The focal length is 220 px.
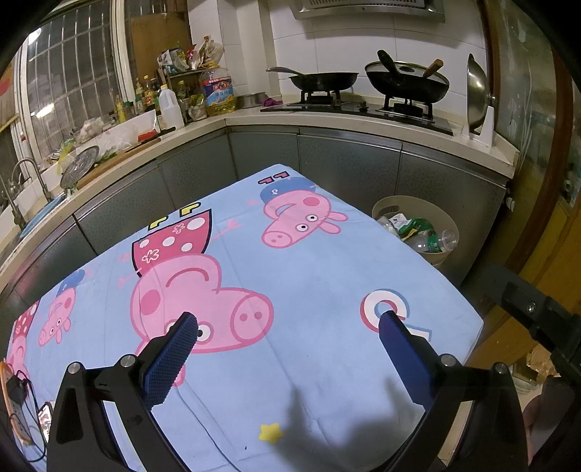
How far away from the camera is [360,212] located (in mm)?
412

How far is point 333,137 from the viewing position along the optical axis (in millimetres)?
667

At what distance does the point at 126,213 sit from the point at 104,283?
0.430 metres

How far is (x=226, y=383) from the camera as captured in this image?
0.223 m

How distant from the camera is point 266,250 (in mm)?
368

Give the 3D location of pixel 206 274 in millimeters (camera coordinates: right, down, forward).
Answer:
(-131, 41, 341)

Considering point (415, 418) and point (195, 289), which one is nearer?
point (415, 418)

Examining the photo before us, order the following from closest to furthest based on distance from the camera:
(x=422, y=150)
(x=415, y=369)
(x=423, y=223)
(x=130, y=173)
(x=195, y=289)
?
(x=415, y=369)
(x=195, y=289)
(x=423, y=223)
(x=422, y=150)
(x=130, y=173)

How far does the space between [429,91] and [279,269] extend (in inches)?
29.34

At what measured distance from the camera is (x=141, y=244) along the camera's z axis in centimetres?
41.9

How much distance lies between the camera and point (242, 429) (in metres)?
0.183

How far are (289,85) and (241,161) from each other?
2.041 ft

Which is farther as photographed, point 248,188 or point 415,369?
point 248,188

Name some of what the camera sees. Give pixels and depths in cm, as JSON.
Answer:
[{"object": "cloth-covered counter", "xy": [309, 268], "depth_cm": 33.5}]

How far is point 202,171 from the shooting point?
890mm

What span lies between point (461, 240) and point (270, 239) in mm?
646

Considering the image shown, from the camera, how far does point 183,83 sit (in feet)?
3.024

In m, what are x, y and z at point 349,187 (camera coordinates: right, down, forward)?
(0.220, -0.220, 0.746)
